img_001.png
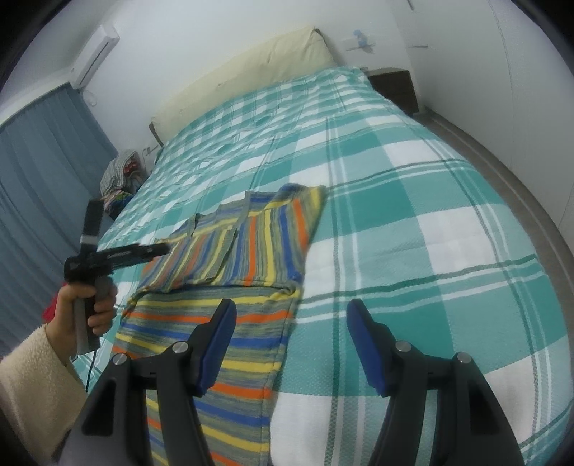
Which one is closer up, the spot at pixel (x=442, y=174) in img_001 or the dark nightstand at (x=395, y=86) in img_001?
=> spot at pixel (x=442, y=174) in img_001
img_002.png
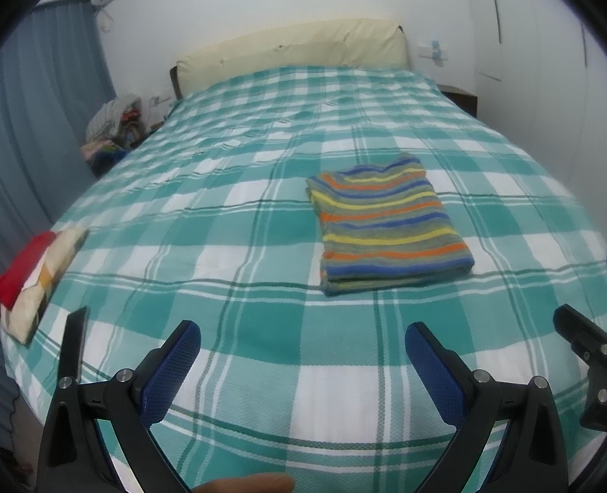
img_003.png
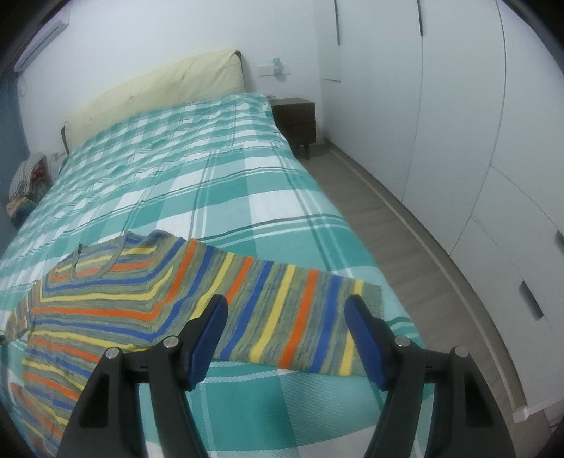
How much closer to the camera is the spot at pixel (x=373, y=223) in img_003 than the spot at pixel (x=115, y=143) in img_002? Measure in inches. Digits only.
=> 17
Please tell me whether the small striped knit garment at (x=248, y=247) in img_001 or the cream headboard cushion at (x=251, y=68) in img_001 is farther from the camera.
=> cream headboard cushion
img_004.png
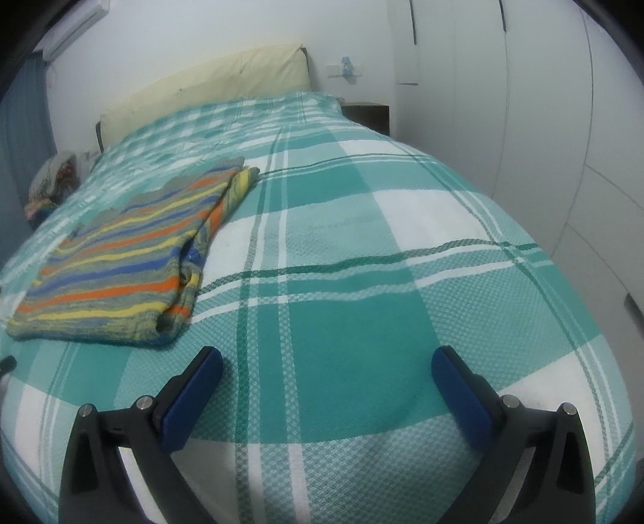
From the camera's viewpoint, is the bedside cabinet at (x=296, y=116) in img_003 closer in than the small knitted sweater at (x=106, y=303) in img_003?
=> no
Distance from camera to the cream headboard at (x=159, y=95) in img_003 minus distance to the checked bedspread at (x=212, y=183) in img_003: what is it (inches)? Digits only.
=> 26
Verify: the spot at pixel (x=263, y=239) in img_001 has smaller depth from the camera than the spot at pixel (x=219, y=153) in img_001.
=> yes
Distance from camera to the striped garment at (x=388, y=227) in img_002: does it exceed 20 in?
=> no
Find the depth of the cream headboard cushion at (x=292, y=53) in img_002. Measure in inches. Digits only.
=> 47
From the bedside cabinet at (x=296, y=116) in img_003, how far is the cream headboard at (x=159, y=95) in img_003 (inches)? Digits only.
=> 39
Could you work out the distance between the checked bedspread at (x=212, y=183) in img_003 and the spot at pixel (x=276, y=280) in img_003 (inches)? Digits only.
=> 11
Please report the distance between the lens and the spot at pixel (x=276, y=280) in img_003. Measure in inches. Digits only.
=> 9
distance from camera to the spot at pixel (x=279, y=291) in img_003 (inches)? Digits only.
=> 9
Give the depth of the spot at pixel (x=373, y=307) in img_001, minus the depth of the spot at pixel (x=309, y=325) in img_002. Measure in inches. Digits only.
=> -3
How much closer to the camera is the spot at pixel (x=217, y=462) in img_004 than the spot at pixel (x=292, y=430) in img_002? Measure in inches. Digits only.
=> 4
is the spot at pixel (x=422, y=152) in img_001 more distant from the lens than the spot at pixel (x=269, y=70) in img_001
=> no
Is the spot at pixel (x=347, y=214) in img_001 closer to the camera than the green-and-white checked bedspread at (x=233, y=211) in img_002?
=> yes
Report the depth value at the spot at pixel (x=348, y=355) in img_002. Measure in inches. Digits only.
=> 8
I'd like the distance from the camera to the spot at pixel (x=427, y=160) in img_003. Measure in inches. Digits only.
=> 29
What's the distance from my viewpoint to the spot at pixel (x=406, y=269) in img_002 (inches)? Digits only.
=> 10
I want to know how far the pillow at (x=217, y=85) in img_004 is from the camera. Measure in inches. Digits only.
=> 42
